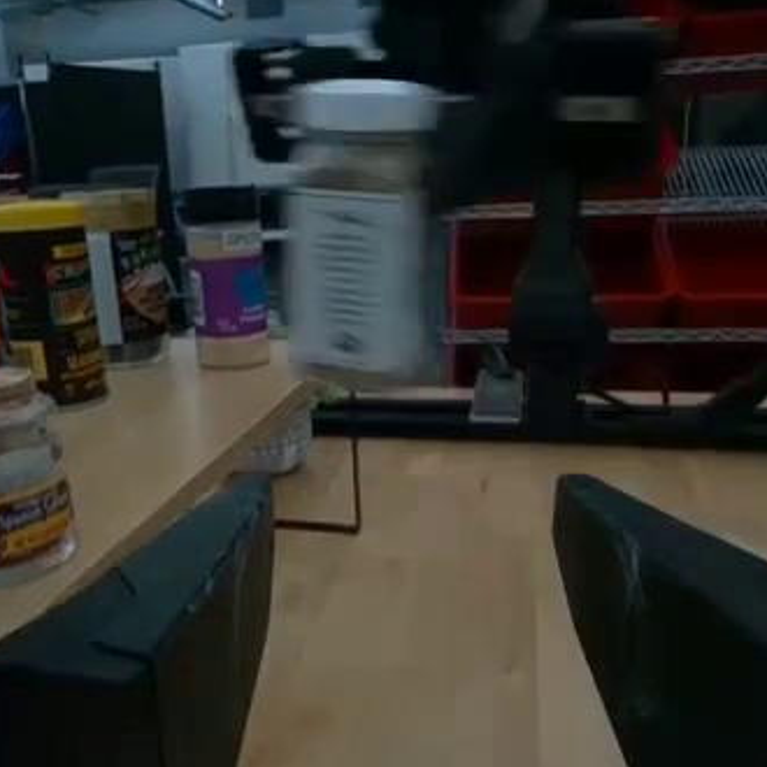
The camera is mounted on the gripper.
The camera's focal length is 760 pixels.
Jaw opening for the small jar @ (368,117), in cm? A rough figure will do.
5cm

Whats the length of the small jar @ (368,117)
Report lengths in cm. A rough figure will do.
10cm

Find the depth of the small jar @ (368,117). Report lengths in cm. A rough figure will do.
25cm

